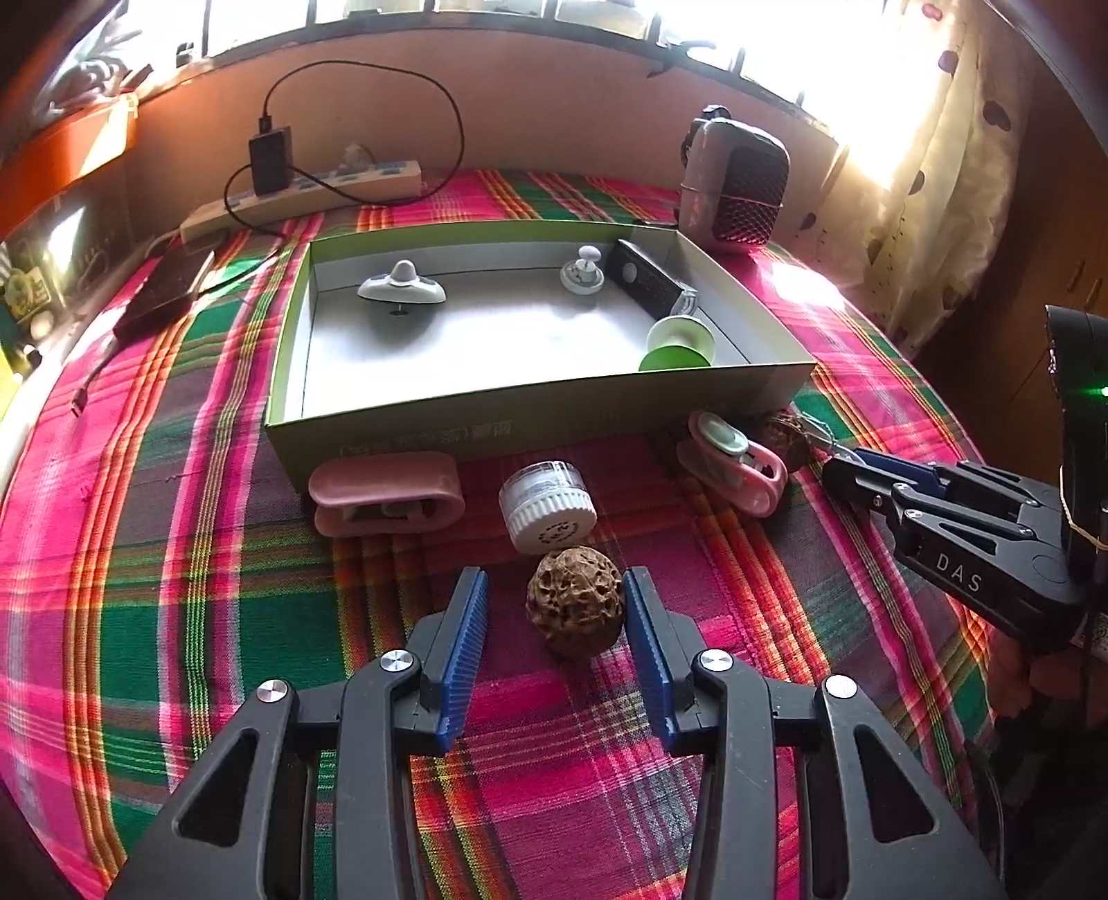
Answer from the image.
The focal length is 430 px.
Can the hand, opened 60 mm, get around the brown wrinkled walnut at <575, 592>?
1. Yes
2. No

1

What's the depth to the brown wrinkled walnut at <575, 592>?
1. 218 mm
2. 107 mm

2

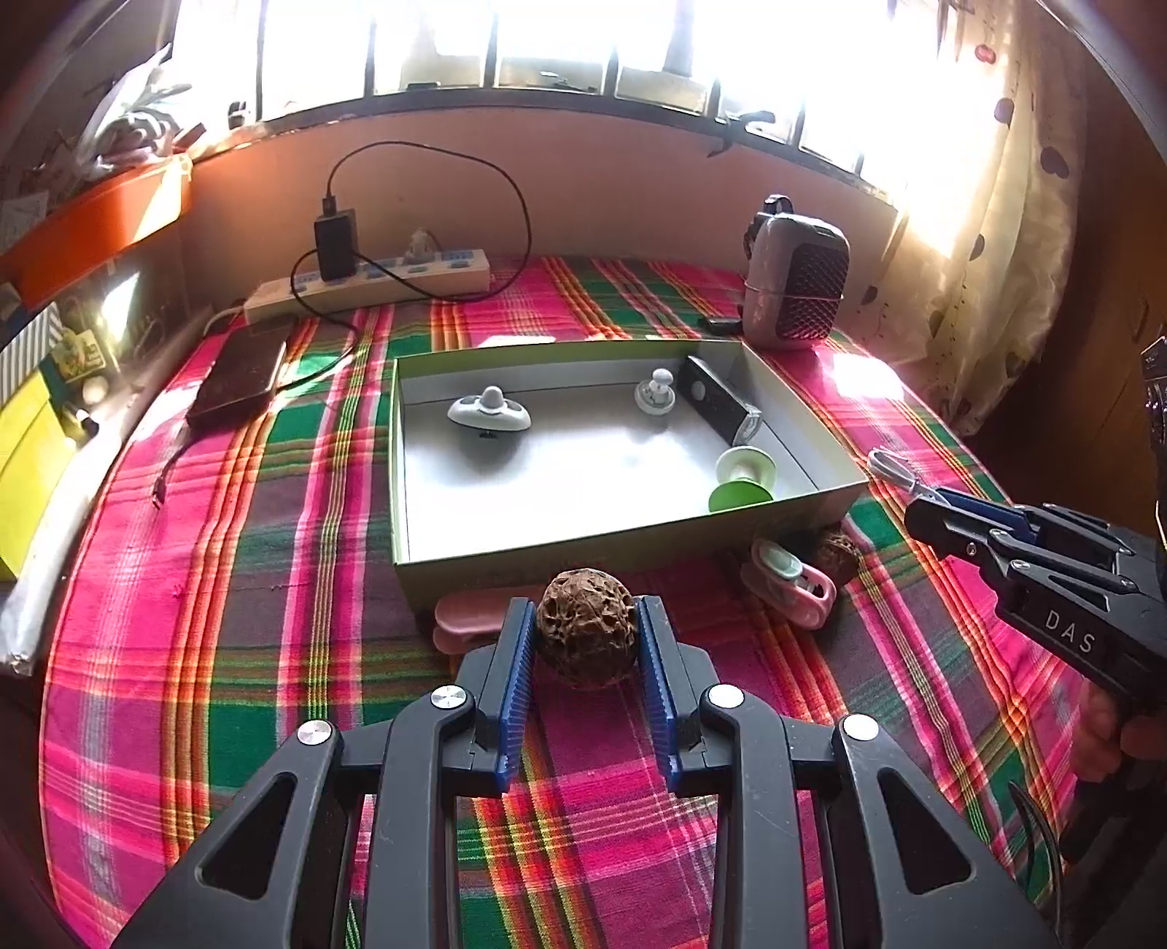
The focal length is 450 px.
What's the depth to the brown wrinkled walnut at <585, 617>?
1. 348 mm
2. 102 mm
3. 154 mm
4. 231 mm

2

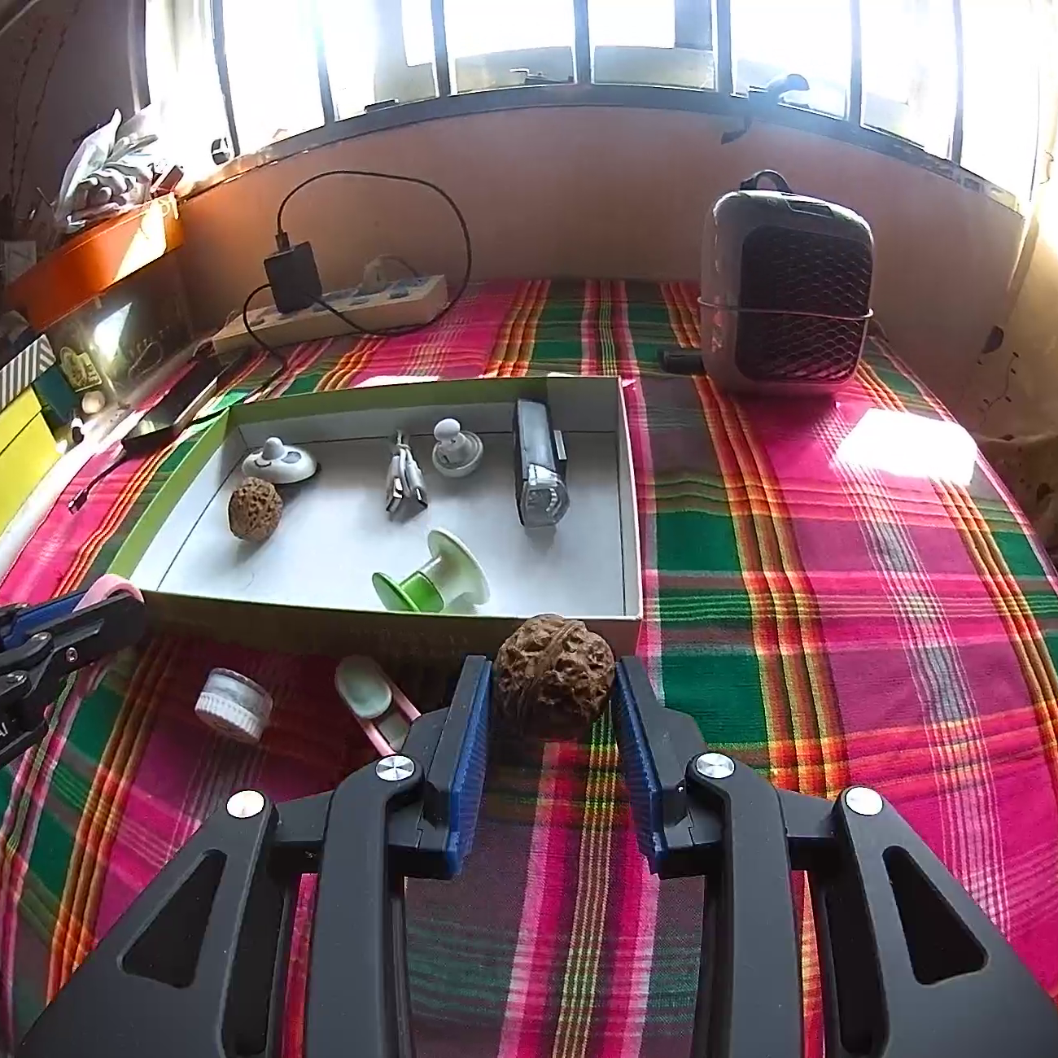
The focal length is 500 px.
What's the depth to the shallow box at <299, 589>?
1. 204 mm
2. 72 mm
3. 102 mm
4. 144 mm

1

